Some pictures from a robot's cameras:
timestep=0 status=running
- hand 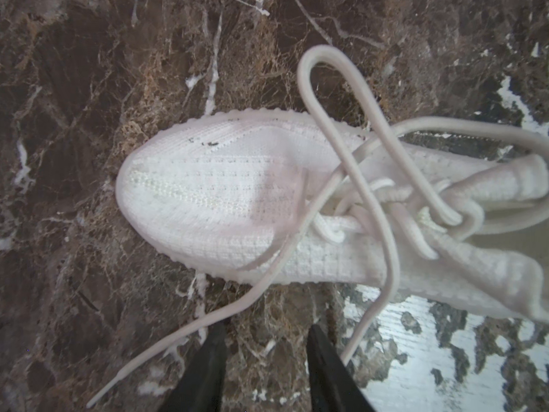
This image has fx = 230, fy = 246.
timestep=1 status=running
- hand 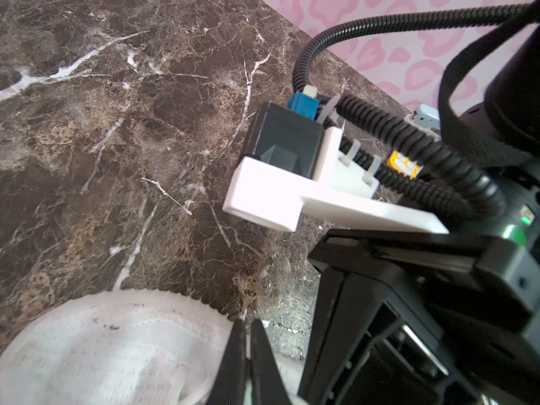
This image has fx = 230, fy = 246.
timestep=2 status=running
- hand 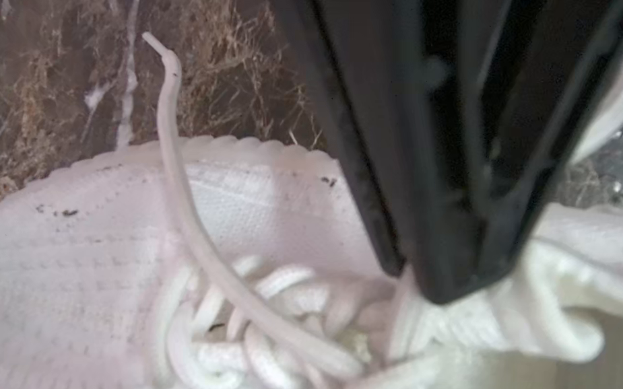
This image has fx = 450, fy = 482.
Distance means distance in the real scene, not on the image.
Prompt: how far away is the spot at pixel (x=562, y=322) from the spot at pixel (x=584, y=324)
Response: 0.6cm

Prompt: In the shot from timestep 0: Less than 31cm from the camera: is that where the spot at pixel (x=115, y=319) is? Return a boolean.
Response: True

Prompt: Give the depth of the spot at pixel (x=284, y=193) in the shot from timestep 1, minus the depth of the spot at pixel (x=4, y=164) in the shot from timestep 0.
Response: -4.8cm

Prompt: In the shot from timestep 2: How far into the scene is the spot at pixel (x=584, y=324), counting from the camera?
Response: 7.3cm

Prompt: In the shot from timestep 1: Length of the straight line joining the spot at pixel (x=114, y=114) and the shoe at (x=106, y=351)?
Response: 19.3cm

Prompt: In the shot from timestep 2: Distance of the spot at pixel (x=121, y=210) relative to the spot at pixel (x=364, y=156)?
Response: 9.4cm

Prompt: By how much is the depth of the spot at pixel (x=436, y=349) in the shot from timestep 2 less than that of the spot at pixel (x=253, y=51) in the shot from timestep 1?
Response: 27.6cm

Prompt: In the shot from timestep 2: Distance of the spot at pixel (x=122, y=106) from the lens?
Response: 17.3cm

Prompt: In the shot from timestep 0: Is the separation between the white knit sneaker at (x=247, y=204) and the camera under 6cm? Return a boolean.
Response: False

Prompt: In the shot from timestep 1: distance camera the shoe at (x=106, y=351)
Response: 12.4cm

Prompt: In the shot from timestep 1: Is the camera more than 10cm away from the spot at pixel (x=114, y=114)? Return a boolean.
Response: True

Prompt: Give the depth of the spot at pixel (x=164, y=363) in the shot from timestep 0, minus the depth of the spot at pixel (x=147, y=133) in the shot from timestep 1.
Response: -8.2cm

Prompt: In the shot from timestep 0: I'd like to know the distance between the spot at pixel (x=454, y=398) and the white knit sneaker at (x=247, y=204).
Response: 16.8cm

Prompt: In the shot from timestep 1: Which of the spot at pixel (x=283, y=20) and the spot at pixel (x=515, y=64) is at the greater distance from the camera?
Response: The spot at pixel (x=283, y=20)

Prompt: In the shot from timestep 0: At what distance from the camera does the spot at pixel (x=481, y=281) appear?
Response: 8.2cm

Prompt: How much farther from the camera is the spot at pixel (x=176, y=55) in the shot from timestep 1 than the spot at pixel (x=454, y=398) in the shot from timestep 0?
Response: 13.0cm

